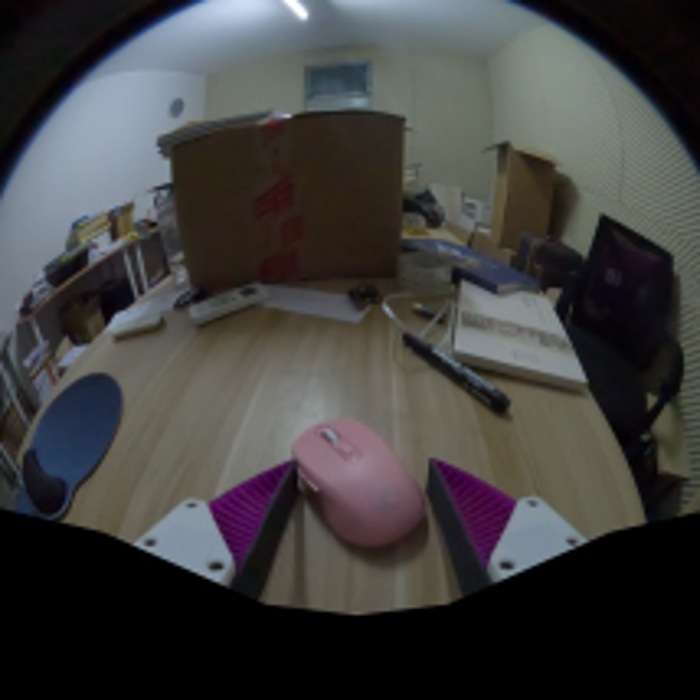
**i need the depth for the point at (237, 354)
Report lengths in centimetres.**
33.0 centimetres

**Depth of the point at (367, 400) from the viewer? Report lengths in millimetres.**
264 millimetres

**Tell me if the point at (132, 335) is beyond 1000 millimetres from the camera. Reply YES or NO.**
NO

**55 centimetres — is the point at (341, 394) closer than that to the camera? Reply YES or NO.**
YES

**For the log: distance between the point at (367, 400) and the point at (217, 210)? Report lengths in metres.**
0.416 metres

